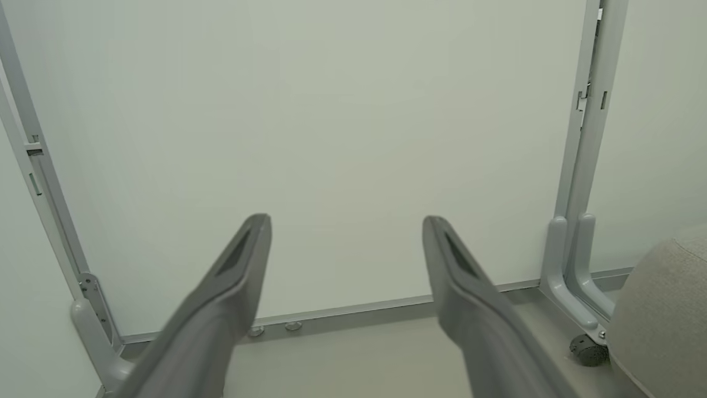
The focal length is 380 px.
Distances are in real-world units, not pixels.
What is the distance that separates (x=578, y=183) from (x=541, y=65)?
257 millimetres

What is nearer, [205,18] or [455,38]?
[205,18]

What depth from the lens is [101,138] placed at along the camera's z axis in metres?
0.580

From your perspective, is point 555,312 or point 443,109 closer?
point 443,109

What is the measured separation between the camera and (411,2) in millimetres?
598

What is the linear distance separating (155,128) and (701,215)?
1.133 m

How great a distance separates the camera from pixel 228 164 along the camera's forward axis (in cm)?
63.6

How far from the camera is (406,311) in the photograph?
0.872 metres

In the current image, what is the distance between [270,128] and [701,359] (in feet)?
2.168

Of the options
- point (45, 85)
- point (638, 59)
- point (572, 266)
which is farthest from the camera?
point (572, 266)

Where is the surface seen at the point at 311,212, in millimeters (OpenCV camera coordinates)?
(-76, 26, 698)

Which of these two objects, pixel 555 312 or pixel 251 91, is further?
pixel 555 312

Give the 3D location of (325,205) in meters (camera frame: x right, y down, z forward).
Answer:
(-0.052, 0.013, 0.697)

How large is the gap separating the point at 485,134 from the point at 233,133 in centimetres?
44.5

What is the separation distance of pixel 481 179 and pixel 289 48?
0.423 metres

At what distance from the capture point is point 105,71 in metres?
0.548

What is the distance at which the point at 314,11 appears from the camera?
0.575 metres

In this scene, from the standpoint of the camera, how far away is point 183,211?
2.138 ft

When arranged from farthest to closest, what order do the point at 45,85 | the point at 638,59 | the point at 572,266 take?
the point at 572,266
the point at 638,59
the point at 45,85

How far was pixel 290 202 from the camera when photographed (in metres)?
0.682

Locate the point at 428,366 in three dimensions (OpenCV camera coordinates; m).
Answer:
(0.146, 0.324, 0.726)

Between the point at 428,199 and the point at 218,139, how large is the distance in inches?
15.56

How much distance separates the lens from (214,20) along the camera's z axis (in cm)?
55.3
